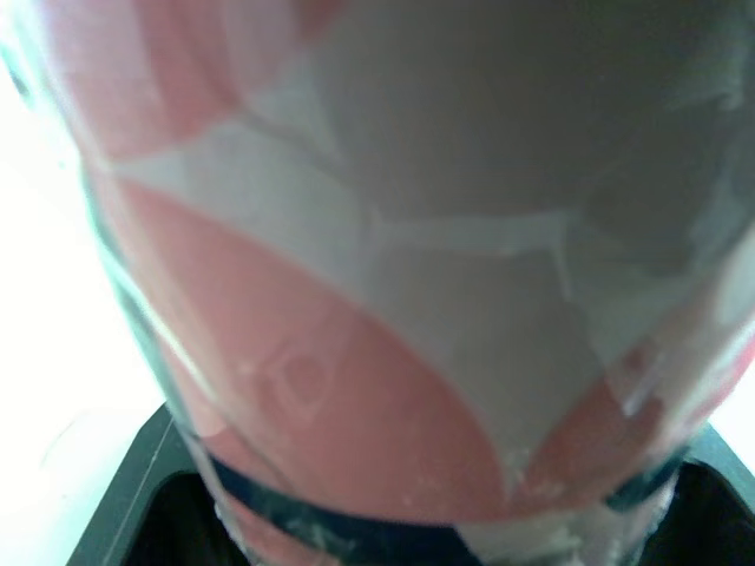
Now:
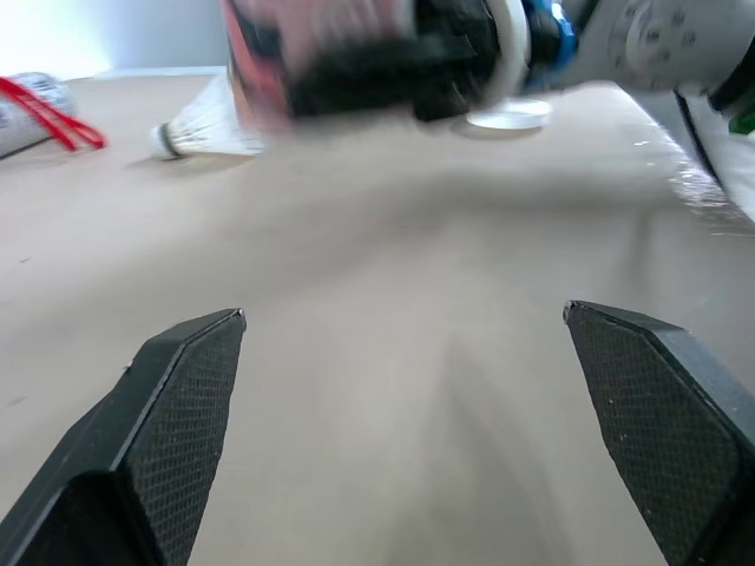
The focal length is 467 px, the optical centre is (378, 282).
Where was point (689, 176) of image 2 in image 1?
out of view
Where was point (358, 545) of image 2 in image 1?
out of view
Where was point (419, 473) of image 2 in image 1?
out of view
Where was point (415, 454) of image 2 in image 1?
out of view
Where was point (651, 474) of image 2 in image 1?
on the gripper
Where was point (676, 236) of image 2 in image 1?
out of view
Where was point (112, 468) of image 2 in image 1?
on the gripper
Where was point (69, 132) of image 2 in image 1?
out of view
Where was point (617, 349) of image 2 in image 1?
on the gripper
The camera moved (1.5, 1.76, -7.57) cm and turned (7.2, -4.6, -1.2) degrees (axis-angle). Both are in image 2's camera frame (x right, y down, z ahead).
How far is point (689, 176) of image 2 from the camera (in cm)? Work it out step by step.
Match in image 1: out of view, so can't triangulate
Depth ≈ 26.6 cm
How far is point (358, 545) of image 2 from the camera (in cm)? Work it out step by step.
Match in image 1: out of view, so can't triangulate
Depth ≈ 10.2 cm
